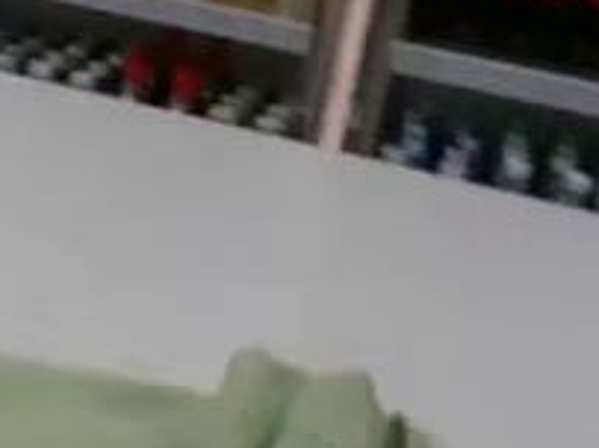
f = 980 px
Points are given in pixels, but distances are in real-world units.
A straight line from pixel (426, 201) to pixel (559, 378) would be 18 centimeters long.
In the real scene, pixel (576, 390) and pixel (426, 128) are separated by 110 centimeters, point to point.
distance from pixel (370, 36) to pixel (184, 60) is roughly 31 centimeters
